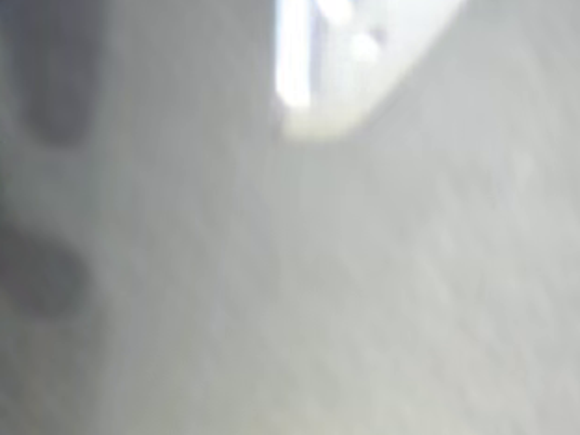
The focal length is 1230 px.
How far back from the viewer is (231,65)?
17.1 centimetres

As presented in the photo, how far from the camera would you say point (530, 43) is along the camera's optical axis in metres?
0.18

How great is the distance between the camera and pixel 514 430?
0.16 meters

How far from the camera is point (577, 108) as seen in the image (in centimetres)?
17.5

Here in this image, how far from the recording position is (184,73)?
0.17 meters

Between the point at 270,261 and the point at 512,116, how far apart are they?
0.04 m

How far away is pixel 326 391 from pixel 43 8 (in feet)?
0.22

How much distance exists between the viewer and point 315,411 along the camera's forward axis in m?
0.16

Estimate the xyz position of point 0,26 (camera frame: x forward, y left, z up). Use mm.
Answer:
(169, 40, 27)

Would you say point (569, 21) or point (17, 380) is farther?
point (569, 21)

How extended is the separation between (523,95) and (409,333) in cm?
3.9

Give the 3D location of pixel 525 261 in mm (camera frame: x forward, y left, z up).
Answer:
(168, -33, -6)

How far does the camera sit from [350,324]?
0.16 meters

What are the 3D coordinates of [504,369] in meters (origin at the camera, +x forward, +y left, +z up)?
(0.164, -0.029, -0.020)

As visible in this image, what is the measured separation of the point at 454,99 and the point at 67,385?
6.7 cm

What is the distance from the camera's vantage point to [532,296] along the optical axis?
16.7cm

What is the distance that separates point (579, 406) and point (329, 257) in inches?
1.56

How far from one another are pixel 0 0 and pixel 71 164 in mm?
26

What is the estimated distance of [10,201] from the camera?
16.3cm
